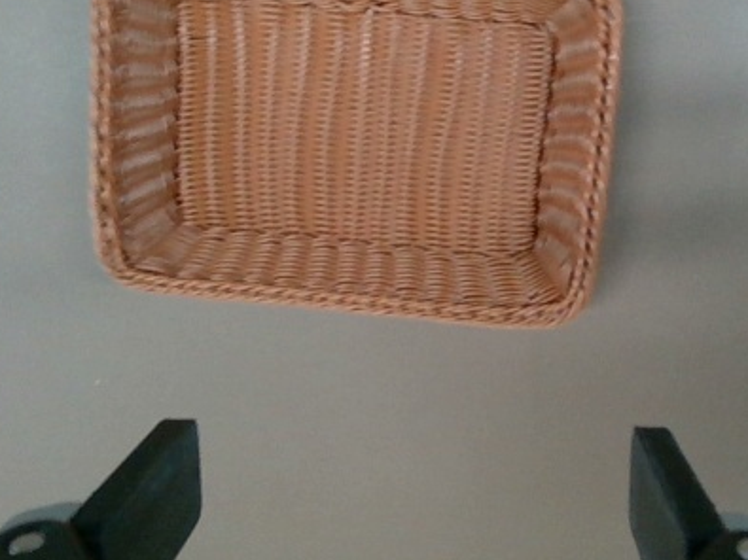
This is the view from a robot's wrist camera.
<question>How far is the brown basket @ <355, 123> from my fingertips?
A: 1.090 meters B: 0.663 meters C: 0.404 meters</question>
<answer>C</answer>
